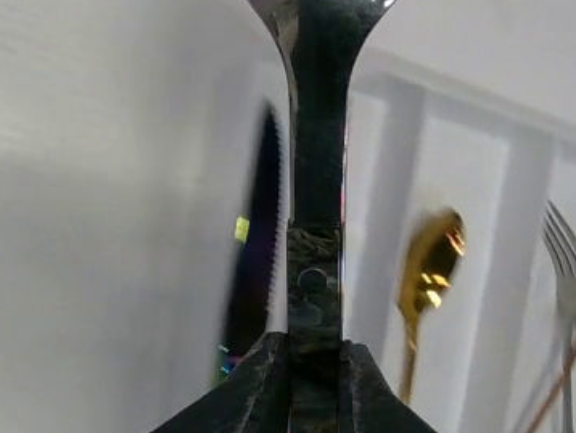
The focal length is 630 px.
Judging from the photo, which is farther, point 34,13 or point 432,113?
point 432,113

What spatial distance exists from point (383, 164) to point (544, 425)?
18.6 centimetres

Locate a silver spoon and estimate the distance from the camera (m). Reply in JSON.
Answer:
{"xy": [316, 197], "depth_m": 0.129}

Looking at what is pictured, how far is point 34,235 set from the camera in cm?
23.3

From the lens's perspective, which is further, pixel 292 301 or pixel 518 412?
pixel 518 412

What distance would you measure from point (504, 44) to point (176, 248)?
199mm

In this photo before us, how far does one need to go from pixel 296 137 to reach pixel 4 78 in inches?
5.70

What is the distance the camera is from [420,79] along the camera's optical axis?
302mm

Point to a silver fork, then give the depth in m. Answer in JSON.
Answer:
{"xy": [562, 253], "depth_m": 0.347}

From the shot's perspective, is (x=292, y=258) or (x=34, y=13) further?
(x=34, y=13)

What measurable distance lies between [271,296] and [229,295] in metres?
0.019

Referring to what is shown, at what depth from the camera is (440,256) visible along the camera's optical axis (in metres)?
0.283

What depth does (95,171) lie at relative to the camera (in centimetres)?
24.2

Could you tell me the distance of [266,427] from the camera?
9.6cm

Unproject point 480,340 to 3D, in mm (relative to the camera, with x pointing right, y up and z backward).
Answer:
(101, -65, -321)

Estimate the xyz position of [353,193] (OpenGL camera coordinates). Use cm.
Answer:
(3.0, 1.0, -28.6)

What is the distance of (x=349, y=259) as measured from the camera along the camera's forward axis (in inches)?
11.23

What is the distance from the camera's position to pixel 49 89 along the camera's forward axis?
235mm

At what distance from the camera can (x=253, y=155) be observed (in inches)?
10.39
